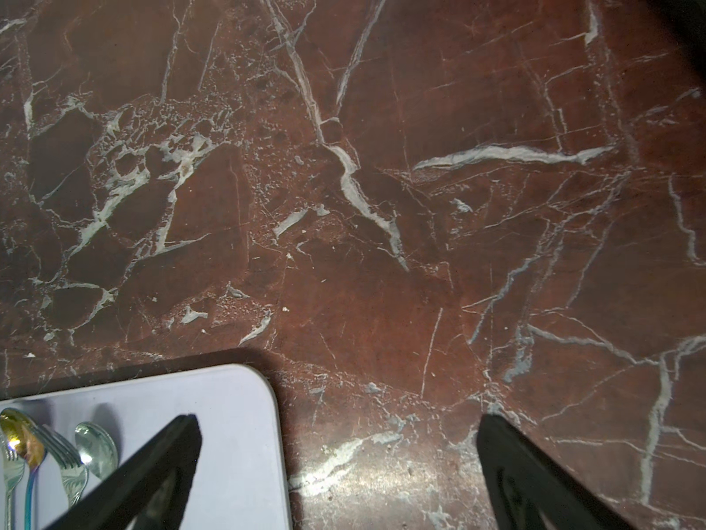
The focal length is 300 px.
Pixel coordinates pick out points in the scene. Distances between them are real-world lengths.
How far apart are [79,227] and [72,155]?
74 mm

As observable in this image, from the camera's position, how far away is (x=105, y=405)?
0.249m

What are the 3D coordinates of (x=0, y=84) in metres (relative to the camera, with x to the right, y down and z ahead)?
(-0.410, -0.196, 0.318)

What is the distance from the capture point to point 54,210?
0.934 feet

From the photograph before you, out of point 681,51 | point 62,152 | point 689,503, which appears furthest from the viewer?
point 62,152

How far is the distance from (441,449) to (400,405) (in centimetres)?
3.6

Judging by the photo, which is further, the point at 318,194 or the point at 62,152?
the point at 62,152

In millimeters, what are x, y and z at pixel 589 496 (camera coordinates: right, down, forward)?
(49, 45, 66)

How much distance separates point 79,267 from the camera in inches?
10.72

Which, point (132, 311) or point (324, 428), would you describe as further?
point (132, 311)

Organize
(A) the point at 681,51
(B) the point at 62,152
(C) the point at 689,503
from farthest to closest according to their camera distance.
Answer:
1. (B) the point at 62,152
2. (A) the point at 681,51
3. (C) the point at 689,503

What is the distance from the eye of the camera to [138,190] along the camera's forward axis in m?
0.271

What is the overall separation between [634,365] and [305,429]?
0.221 metres

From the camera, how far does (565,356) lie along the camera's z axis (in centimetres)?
20.4

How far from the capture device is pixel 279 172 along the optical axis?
0.250m

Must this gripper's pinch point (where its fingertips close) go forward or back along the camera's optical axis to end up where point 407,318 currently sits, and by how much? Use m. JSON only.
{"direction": "forward", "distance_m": 0.125}

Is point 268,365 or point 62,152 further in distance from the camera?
point 62,152

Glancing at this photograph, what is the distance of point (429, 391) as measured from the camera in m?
0.214

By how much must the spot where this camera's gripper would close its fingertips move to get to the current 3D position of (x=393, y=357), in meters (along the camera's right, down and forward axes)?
(0.034, 0.013, 0.124)

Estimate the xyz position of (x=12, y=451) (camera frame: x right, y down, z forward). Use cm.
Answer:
(-31.5, 16.0, 25.8)

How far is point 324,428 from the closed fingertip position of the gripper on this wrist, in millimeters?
142

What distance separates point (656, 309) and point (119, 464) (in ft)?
1.348

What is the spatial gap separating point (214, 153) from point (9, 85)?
29.2 cm

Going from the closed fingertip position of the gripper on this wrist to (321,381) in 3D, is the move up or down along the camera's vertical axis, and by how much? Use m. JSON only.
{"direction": "down", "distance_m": 0.033}

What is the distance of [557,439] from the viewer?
0.199m

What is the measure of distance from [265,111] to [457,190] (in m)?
0.175

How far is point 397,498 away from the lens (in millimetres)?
210
